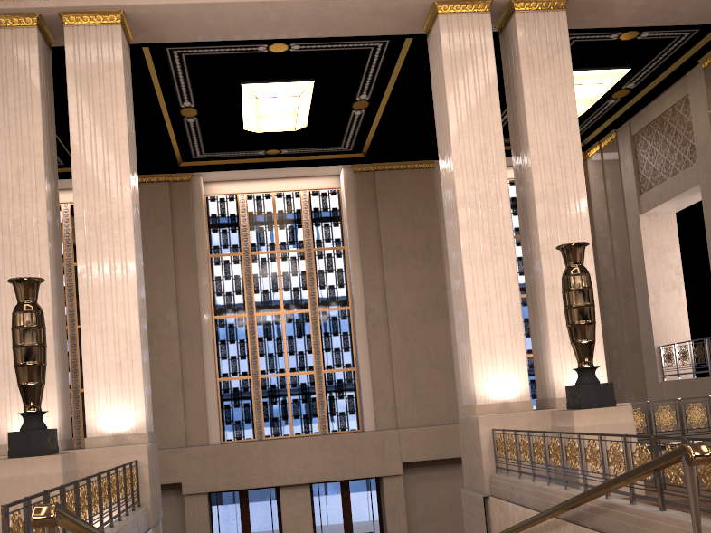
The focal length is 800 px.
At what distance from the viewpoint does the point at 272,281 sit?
56.7ft

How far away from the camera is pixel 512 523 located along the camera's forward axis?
8.53m

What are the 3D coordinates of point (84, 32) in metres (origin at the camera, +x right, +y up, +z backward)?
(-3.38, 2.90, -10.18)

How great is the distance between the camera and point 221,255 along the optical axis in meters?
17.2

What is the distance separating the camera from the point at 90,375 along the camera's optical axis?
30.8 ft

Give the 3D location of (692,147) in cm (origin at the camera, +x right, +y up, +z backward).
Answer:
(575, 202, -1402)

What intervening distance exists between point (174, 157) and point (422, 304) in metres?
5.89

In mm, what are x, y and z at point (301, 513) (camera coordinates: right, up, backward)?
(-1084, -4976, -15677)

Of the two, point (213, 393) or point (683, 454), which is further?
point (213, 393)

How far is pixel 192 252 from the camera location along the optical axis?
653 inches

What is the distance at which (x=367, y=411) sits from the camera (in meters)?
16.4

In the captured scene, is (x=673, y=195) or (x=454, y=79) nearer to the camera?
(x=454, y=79)

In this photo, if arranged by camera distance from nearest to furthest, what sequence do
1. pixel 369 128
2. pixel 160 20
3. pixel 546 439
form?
1. pixel 546 439
2. pixel 160 20
3. pixel 369 128

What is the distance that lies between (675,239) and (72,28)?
11513 millimetres

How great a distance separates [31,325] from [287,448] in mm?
8451

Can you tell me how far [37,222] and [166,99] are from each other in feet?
14.6

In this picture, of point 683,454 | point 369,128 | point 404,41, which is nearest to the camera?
point 683,454

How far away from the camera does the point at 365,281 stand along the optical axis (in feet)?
55.5

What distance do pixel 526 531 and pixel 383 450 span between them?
26.2 feet

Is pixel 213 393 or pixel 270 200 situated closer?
pixel 213 393

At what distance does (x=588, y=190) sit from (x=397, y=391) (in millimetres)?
6143

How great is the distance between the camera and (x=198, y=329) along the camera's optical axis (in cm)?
1629

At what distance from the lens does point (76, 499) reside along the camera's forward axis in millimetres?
5926
